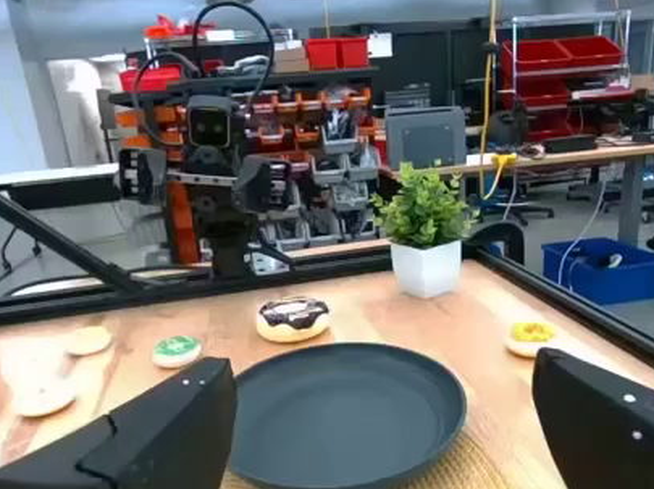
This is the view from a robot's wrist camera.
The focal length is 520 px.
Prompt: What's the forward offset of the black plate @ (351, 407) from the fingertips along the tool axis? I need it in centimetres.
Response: ~26.2 centimeters.

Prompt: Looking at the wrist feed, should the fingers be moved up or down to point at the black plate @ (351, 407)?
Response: Down.

